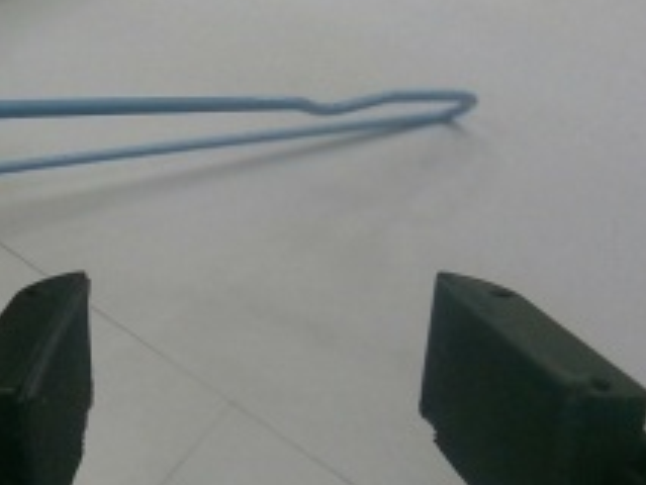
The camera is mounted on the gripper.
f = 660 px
Operator: Find the depth of the spot at pixel <7, 456>.
Robot: Approx. 6.5 cm.
Operator: Looking at this photo, what's the depth of the spot at pixel <350, 331>?
Robot: Approx. 21.1 cm.
Operator: Would the spot at pixel <365, 334> be farther from the viewpoint than the spot at pixel <441, 350>? Write 1 for yes and 0 for no.
Robot: 1
